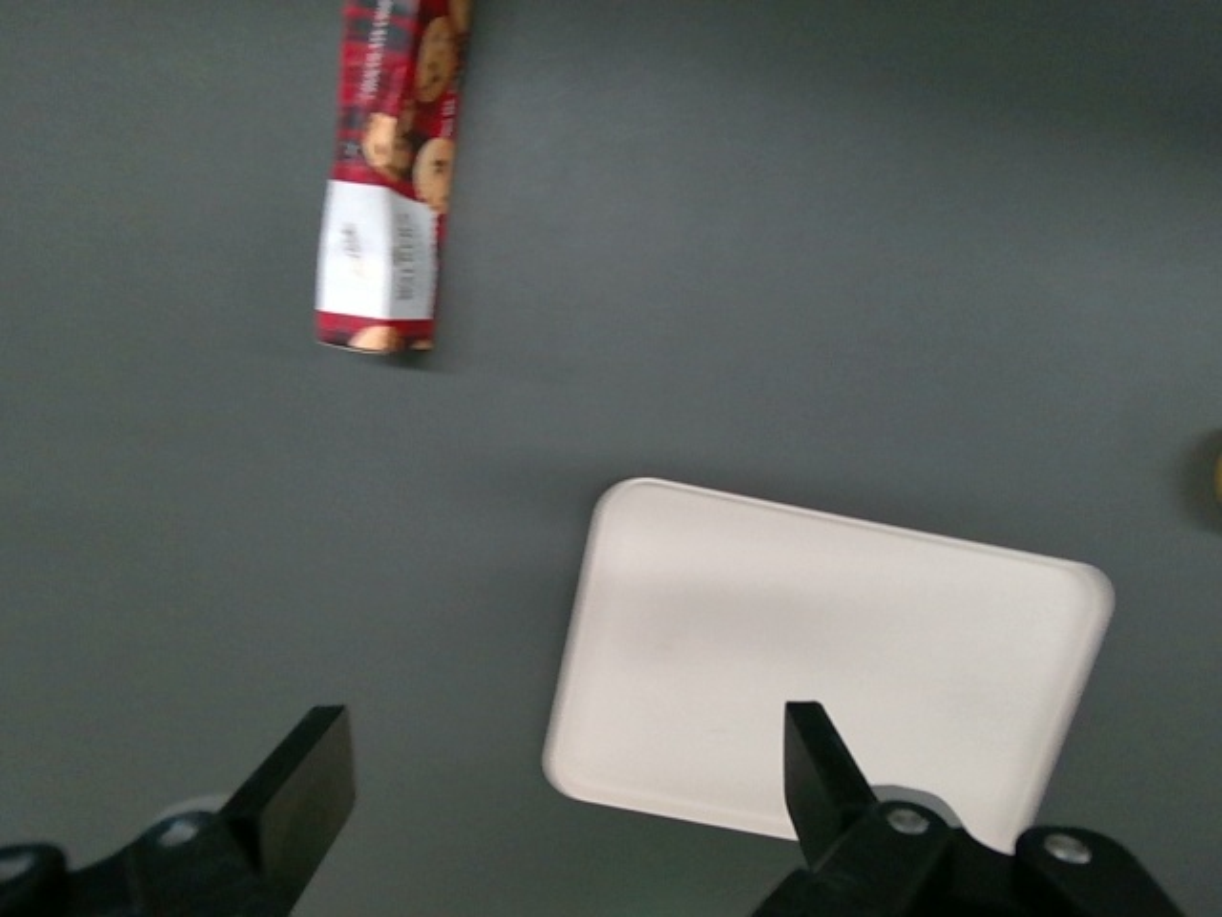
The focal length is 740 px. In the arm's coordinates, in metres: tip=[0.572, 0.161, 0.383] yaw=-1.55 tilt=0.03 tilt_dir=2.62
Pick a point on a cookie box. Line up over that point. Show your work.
Cookie box: pixel (394, 184)
Going straight down, the gripper lands at: (603, 443)
Error right in the picture ≈ -0.122 m
Error up in the picture ≈ 0.169 m
Picture right, in the arm's axes = (cos(yaw), sin(yaw)) = (cos(-1.55), sin(-1.55)) = (0.021, -1.000)
Picture up, in the arm's axes = (-sin(yaw), cos(yaw)) = (1.000, 0.021)
Move = error right * picture right + error up * picture up = -0.122 * (0.021, -1.000) + 0.169 * (1.000, 0.021) = (0.166, 0.126) m
New position = tip + move = (0.572, 0.161) + (0.166, 0.126) = (0.738, 0.287) m
Length of the move = sqrt(0.166^2 + 0.126^2) = 0.208 m
Lined up before the move (within 0.02 m)? 0.208 >= 0.02, so no
